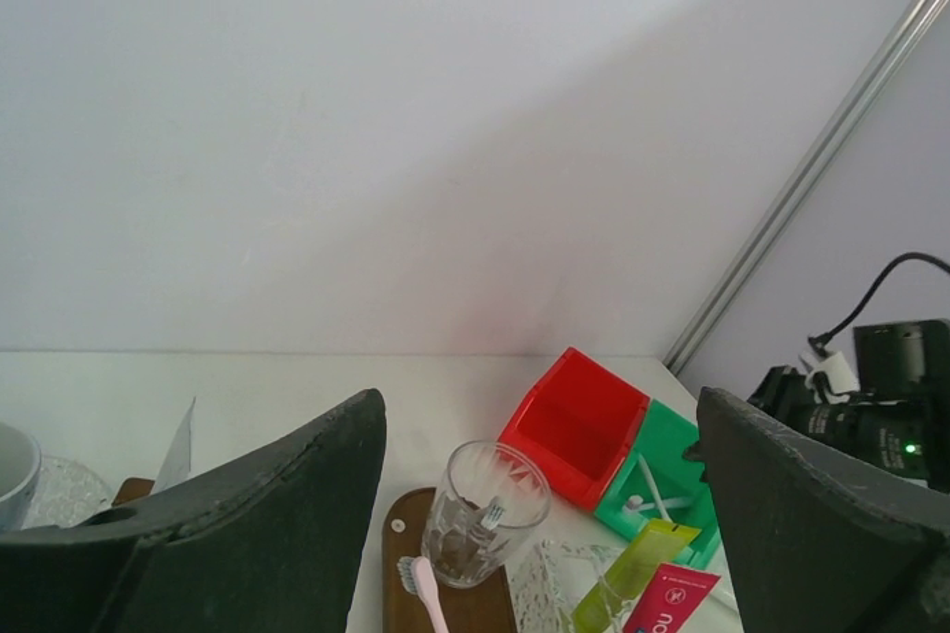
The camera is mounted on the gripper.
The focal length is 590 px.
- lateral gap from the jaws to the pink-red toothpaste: 0.09 m right
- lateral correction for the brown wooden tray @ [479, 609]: left
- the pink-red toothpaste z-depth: 0.40 m
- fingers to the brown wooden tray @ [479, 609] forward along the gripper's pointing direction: 0.04 m
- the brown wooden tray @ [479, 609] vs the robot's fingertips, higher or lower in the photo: lower
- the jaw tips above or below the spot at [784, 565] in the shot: above
